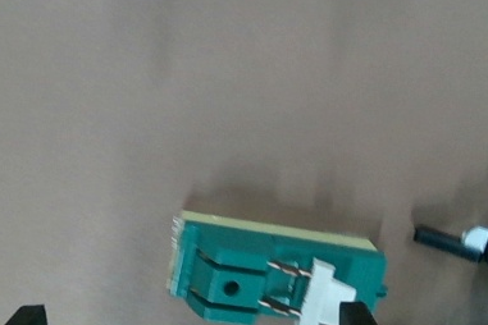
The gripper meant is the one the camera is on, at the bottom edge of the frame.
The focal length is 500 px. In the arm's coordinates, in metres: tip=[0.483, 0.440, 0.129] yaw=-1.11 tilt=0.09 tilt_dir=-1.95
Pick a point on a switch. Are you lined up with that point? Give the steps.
Switch: pixel (277, 275)
Spot straight below the gripper: (192, 193)
Offset right in the picture ≈ 0.045 m
Offset up in the picture ≈ -0.038 m
Picture right, in the arm's axes = (cos(yaw), sin(yaw)) = (cos(-1.11), sin(-1.11)) = (0.445, -0.896)
Picture up, in the arm's axes = (-sin(yaw), cos(yaw)) = (0.896, 0.445)
Move = offset right × picture right + offset up × picture up = 0.045 × (0.445, -0.896) + (-0.038) × (0.896, 0.445) = (-0.014, -0.057) m
New position = tip + move = (0.483, 0.440) + (-0.014, -0.057) = (0.469, 0.383) m
Length of the move = √((-0.014)² + (-0.057)²) = 0.059 m
Lined up (within 0.02 m)? 0.059 ≥ 0.02, so no
